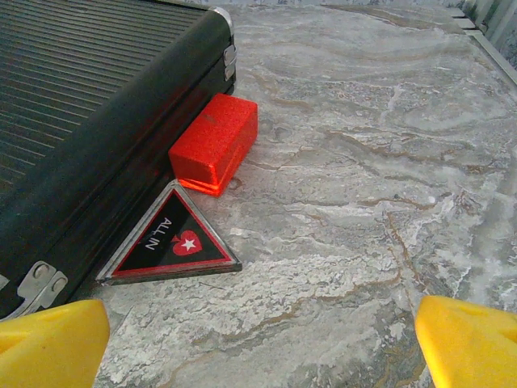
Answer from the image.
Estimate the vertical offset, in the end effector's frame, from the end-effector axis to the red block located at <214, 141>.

0.022 m up

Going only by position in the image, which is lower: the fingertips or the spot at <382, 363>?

the spot at <382, 363>

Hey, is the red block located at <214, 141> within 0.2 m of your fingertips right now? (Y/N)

Y

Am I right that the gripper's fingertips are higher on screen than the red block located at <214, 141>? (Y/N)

N

